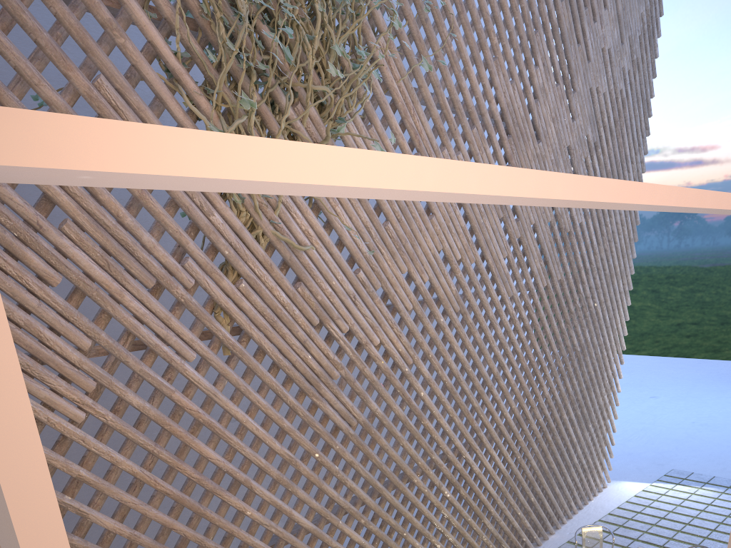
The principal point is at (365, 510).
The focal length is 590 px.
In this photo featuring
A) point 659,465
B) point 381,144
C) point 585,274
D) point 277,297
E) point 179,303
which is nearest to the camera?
point 179,303

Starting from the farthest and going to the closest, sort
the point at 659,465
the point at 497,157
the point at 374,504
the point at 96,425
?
the point at 659,465
the point at 96,425
the point at 497,157
the point at 374,504

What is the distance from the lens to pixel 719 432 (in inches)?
250

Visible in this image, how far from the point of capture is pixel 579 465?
4.36 m

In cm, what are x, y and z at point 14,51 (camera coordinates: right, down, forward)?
(-71, -93, 119)

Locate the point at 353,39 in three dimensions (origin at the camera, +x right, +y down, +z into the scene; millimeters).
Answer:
(-37, -1491, 1861)

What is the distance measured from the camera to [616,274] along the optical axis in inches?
165

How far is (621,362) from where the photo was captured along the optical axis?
468 cm

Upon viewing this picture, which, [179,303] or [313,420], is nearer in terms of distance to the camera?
[179,303]

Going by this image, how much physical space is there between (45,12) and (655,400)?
24.7ft

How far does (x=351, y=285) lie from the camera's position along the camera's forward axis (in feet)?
6.93

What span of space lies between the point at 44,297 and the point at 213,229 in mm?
512

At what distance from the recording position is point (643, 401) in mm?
7842

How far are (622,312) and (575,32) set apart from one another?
1.90m

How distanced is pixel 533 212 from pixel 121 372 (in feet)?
7.40

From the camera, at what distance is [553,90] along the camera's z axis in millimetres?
2939

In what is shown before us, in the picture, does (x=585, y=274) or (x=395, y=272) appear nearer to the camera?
(x=395, y=272)

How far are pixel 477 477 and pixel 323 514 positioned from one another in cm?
125

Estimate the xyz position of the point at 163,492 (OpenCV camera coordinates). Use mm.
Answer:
(-575, -49, 1670)

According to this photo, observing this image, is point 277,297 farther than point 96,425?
No

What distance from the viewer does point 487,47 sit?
2.43 m

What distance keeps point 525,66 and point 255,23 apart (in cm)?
180

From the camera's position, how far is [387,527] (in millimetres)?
4518
